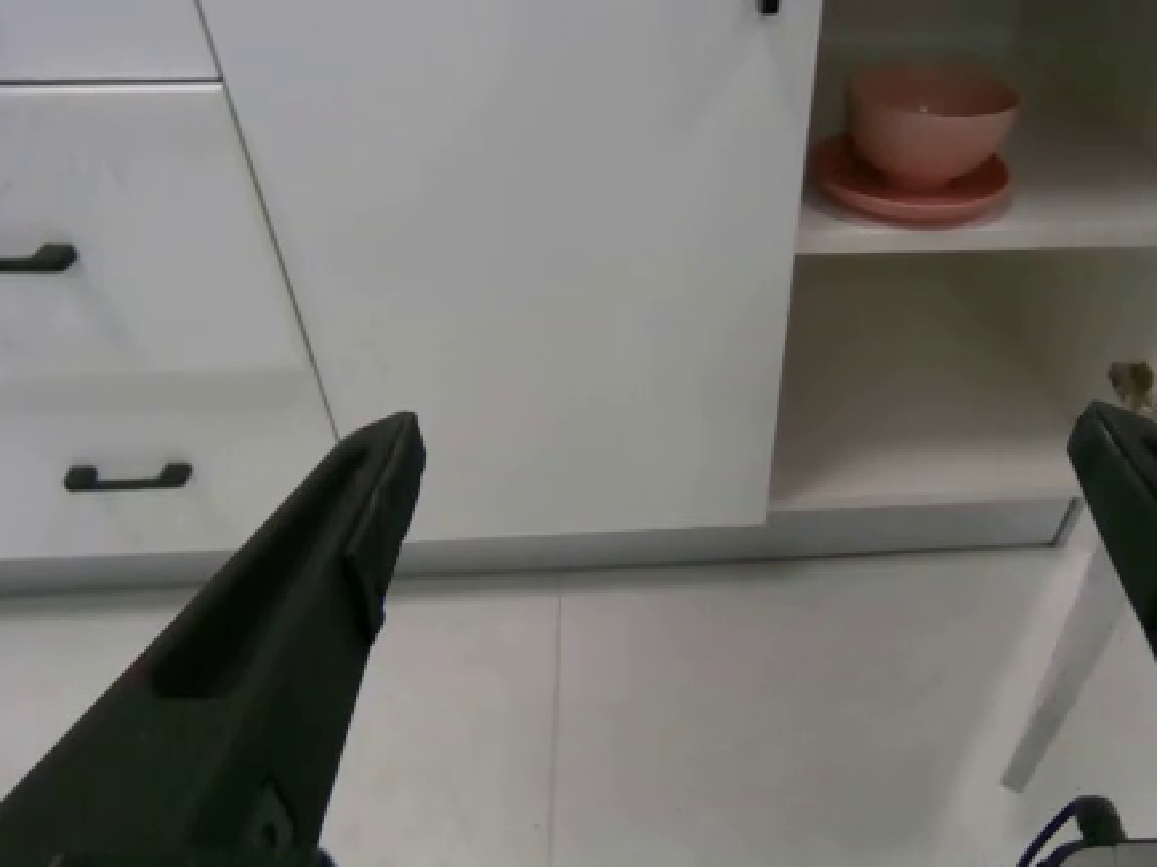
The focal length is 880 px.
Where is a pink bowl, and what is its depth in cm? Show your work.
Location: (956, 131)
Edge pixels: (849, 127), (1009, 127)
Apparent span = 1009 - 849 = 160 px
True span ≈ 12.8 cm
Distance = focal length · true span / apparent span = 880 · 12.8 / 160 = 70.4 cm
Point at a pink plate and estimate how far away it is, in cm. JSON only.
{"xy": [945, 208], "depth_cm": 70.9}
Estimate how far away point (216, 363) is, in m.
0.695
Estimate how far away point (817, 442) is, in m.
0.944
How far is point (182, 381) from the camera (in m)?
0.705
